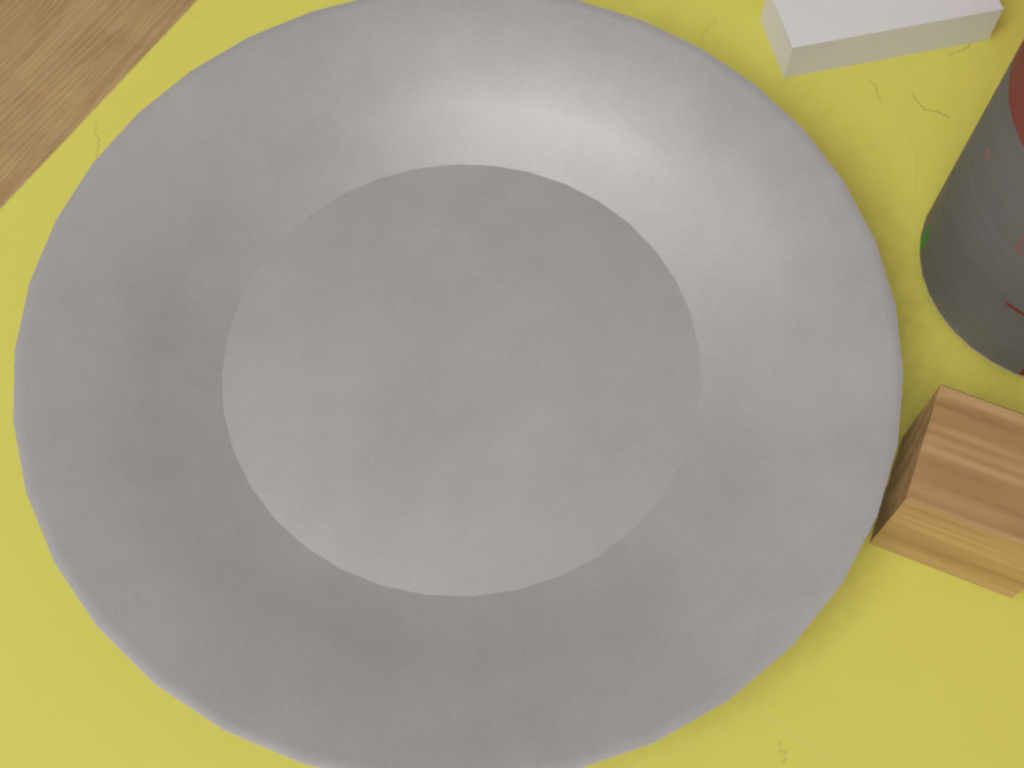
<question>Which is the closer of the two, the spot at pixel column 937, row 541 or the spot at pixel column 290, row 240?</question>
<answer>The spot at pixel column 937, row 541.</answer>
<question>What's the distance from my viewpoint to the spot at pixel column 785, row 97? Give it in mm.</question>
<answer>About 387 millimetres.</answer>
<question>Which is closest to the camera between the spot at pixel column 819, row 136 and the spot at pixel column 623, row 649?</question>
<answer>The spot at pixel column 623, row 649.</answer>
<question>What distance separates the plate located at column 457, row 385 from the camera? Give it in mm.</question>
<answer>About 341 millimetres.</answer>
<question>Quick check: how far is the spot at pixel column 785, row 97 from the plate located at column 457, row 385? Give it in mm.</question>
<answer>About 139 millimetres.</answer>
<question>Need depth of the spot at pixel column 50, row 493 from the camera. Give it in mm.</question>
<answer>About 307 millimetres.</answer>
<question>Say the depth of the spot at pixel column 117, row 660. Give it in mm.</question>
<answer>About 313 millimetres.</answer>
